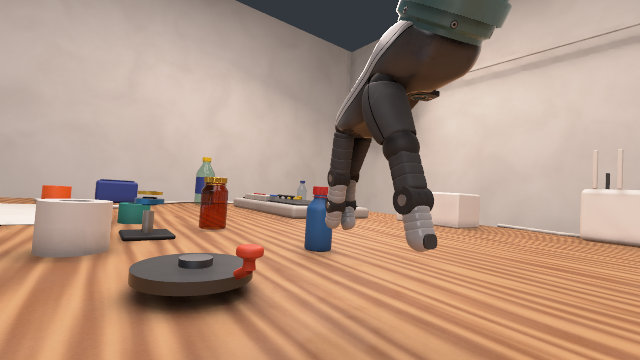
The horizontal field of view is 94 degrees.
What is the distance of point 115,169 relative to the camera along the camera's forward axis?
7.295 ft

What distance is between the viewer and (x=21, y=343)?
0.20 m

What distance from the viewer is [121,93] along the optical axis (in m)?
2.24

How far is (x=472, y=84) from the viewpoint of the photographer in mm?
2422

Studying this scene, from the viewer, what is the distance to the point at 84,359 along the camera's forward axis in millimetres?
185

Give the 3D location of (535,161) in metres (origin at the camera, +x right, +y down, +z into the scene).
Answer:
(1.456, -0.125, 2.037)

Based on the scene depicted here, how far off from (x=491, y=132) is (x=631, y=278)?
6.584ft

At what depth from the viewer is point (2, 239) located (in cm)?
49.7

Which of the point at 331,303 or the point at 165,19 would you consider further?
the point at 165,19

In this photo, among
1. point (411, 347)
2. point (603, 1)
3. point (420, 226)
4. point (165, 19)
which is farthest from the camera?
point (165, 19)

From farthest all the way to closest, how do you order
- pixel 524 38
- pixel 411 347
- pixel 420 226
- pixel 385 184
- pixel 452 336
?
pixel 385 184, pixel 524 38, pixel 452 336, pixel 411 347, pixel 420 226

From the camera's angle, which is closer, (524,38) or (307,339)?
(307,339)

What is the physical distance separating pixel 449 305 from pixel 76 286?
386 mm

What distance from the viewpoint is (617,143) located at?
172.3cm

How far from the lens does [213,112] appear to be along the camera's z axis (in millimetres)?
2650

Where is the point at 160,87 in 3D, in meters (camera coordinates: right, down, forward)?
(-1.269, -0.736, 2.398)

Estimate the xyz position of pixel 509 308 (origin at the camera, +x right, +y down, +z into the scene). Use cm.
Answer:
(20.3, 13.7, 32.2)

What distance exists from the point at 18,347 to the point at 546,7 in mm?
2848

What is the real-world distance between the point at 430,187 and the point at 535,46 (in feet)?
4.11

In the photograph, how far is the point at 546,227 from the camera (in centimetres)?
196.1

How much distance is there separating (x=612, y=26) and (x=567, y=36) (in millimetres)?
271

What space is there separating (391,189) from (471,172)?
0.80 m
